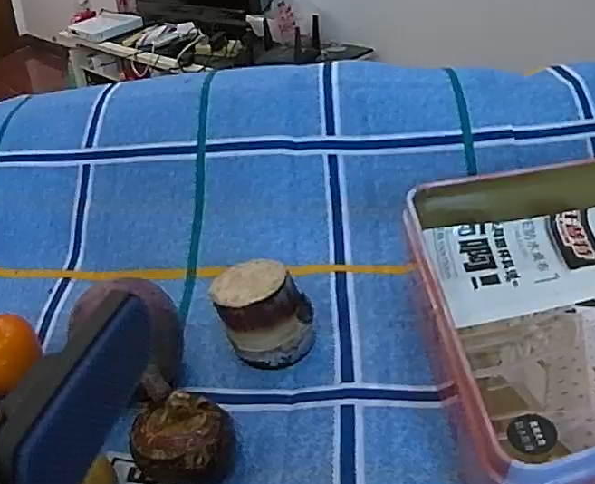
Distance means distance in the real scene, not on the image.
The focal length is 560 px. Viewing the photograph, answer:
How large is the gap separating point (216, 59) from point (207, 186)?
1399 mm

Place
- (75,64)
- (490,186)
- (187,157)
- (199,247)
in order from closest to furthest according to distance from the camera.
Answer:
(490,186) → (199,247) → (187,157) → (75,64)

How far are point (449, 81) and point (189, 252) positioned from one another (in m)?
0.18

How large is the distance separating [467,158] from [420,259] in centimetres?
10.9

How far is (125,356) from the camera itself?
0.10m

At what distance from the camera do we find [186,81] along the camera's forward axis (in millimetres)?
354

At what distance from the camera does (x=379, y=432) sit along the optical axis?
202mm

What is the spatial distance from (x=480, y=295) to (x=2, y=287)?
0.879ft

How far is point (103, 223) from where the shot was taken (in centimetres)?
32.1

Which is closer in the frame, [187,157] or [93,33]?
[187,157]

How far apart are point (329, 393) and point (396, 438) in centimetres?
3.4

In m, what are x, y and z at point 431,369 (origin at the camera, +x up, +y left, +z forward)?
(-0.054, -0.053, 0.222)

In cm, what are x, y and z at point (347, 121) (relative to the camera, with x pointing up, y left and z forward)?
(7.0, -2.9, 31.9)

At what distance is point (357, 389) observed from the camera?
221mm

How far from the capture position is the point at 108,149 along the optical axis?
0.34 meters

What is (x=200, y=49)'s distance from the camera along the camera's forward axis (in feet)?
5.57

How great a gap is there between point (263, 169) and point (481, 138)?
0.415 ft

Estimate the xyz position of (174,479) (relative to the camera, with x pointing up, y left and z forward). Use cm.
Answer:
(-8.8, 4.7, 18.7)

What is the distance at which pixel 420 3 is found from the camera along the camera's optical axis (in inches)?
53.86

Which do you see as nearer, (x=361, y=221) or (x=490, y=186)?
(x=490, y=186)

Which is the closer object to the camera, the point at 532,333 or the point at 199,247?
the point at 532,333

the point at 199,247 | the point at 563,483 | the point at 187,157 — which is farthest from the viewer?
the point at 187,157

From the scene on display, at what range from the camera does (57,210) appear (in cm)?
33.0
